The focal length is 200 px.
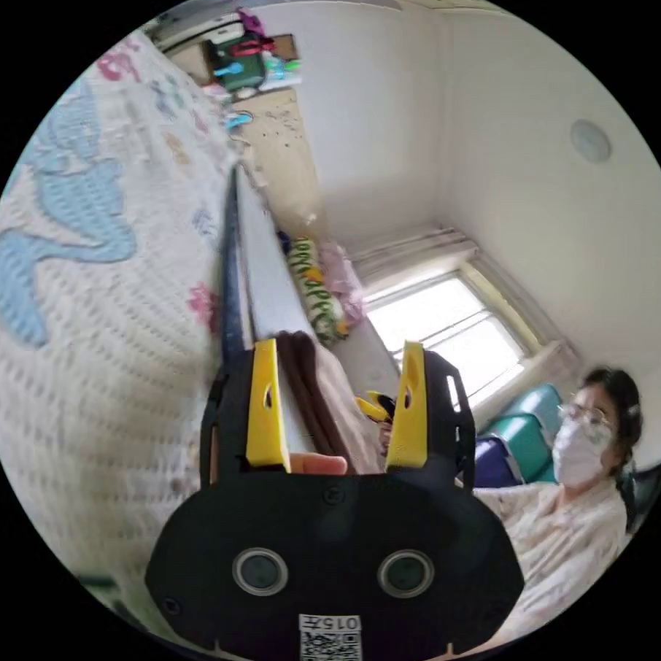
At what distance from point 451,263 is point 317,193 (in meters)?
1.728

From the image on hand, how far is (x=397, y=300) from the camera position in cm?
226.7

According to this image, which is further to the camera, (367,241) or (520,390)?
(367,241)

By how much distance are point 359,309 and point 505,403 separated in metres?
1.449

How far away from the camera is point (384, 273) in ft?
6.789

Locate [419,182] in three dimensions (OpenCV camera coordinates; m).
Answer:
(1.048, -1.807, 1.974)

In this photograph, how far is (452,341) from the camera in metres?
1.877

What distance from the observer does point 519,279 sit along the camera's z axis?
161.1cm

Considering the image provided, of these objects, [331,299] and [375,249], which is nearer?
[331,299]

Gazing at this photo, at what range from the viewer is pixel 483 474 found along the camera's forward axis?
0.698m

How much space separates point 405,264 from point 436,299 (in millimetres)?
551

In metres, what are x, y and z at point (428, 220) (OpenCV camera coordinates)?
(1.360, -1.559, 2.452)

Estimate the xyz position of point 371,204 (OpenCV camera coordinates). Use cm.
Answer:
(45.9, -145.7, 209.1)

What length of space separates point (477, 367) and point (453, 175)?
2295 millimetres

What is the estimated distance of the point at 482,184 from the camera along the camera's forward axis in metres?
1.522

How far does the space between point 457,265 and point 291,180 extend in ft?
6.952

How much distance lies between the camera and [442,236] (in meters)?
2.159

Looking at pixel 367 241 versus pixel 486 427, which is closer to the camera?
pixel 486 427

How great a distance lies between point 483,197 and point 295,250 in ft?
7.033

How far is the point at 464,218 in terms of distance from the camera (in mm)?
2023

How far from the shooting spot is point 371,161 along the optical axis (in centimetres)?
169.1
